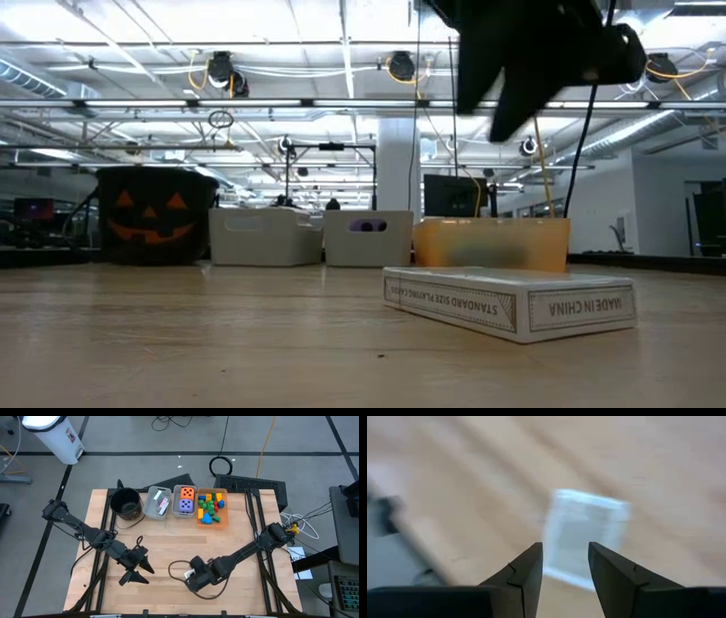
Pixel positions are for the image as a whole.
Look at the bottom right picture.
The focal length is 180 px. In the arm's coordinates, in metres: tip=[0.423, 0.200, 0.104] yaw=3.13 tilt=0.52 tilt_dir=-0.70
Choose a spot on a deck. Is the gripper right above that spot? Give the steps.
Deck: at (583, 530)
Where the gripper would land: (591, 533)
Gap right in the image ≈ -0.009 m
Gap up in the image ≈ 0.003 m
Image right, in the arm's axes = (cos(yaw), sin(yaw)) = (cos(3.13), sin(3.13)) = (-1.000, 0.012)
Image up, in the arm's axes = (-sin(yaw), cos(yaw)) = (-0.012, -1.000)
Move = gap right × image right + gap up × image up = -0.009 × (-1.000, 0.012) + 0.003 × (-0.012, -1.000) = (0.009, -0.003) m
Target = tip + move = (0.423, 0.200) + (0.009, -0.003) = (0.432, 0.197) m
Length of the move = √(0.009² + (-0.003)²) = 0.009 m
Lined up (within 0.02 m)? 0.009 < 0.02, so yes
